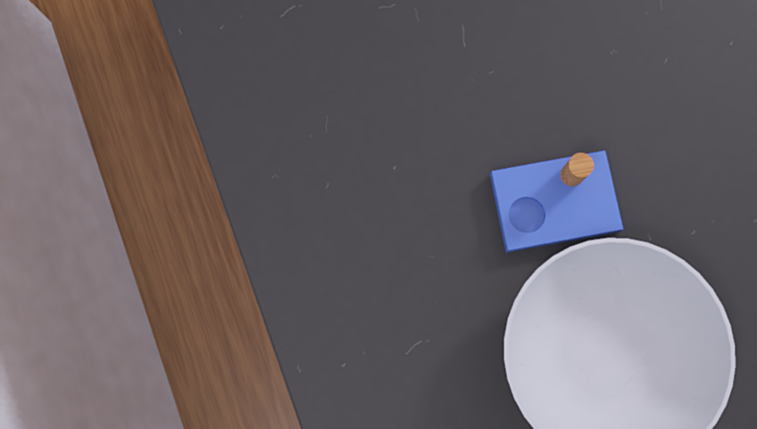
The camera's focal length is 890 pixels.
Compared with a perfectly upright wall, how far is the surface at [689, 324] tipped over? About 48°
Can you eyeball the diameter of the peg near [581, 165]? About 1.9 centimeters
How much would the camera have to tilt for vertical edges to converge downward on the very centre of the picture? About 10°
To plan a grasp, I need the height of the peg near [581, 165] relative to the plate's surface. About 3.6 centimeters
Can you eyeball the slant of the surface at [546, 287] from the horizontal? About 48°
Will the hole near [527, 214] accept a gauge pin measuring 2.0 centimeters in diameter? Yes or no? Yes
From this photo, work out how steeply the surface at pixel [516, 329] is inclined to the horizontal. About 59°
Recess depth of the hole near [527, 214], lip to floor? About 0.5 centimeters
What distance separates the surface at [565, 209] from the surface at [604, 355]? About 11.6 centimeters
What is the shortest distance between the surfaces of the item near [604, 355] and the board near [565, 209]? About 2.1 centimeters
